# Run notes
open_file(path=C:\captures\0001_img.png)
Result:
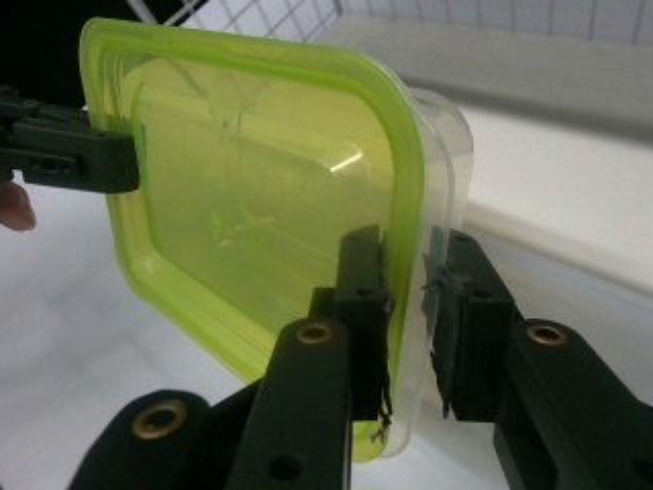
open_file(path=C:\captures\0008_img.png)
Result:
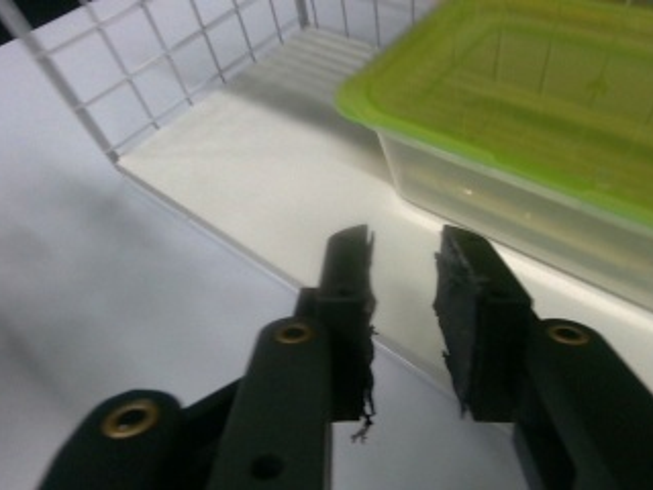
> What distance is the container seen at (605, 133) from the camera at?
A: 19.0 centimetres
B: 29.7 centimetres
A: 19.0 centimetres
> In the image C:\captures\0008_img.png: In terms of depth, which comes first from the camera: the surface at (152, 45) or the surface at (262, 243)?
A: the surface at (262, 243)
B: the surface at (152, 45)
A: the surface at (262, 243)
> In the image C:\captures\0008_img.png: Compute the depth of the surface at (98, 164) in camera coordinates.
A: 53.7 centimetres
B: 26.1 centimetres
B: 26.1 centimetres
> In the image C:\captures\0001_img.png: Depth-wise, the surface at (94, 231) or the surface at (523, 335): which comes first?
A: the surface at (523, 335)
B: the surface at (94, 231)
A: the surface at (523, 335)
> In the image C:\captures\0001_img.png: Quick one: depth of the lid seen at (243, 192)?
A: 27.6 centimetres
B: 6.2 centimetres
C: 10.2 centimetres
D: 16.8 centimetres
D: 16.8 centimetres
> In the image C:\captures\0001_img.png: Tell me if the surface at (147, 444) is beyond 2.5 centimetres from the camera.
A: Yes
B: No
A: Yes
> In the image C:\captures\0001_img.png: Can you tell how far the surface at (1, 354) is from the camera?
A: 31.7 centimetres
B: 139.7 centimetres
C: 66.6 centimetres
A: 31.7 centimetres
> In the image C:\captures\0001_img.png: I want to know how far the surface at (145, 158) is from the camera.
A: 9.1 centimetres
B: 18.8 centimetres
B: 18.8 centimetres
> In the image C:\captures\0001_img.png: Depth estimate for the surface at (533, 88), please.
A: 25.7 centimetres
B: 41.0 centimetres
A: 25.7 centimetres
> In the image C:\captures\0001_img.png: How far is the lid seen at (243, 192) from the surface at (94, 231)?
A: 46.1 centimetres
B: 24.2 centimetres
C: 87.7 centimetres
B: 24.2 centimetres
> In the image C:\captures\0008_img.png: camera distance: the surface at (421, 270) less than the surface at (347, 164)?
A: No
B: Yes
B: Yes
